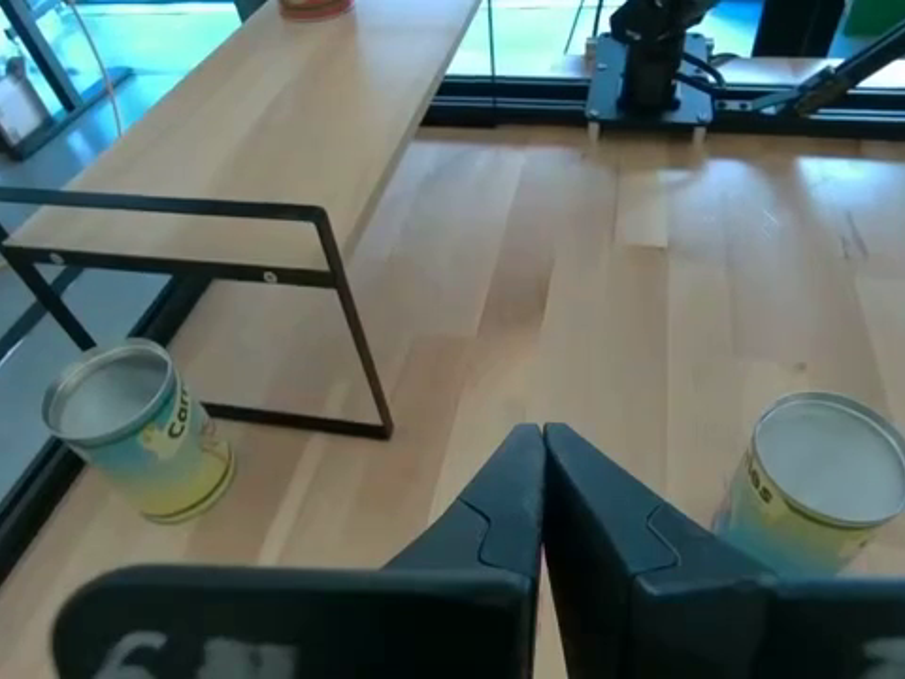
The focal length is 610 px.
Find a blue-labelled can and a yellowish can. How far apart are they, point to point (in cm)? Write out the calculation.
Blue-labelled can: at (125, 414), depth ≈ 32.8 cm
Yellowish can: at (824, 481), depth ≈ 26.7 cm
Gap in the image plane ≈ 34.4 cm
Depth gap = 32.8 − 26.7 = 6.1 cm
Distance = √(gap in the image plane² + depth gap²) = √(34.4² + 6.1²) = 34.9 cm
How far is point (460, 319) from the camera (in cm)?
47.6
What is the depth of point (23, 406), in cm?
151.0
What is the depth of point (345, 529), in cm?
36.8
